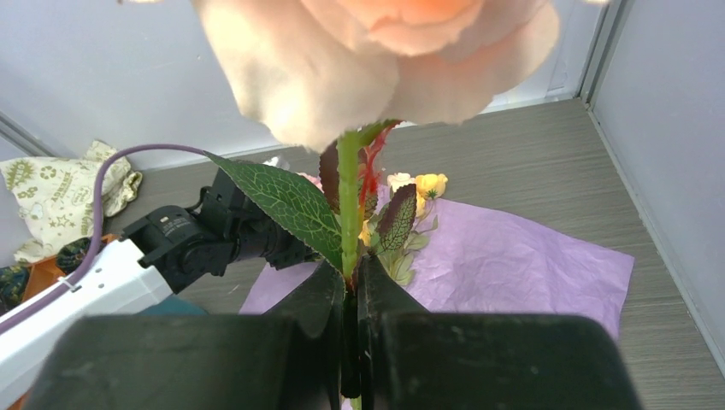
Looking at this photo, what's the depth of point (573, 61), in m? I'd estimate 0.681 metres.
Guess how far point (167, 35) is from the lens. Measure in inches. Looks like 25.0 inches.
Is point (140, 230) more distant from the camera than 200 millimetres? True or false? True.
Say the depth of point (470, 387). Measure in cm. 3.0 centimetres, roughly.
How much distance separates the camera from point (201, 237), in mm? Roughly 376 millimetres.
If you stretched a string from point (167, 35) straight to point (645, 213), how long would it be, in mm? It comes to 833 millimetres.
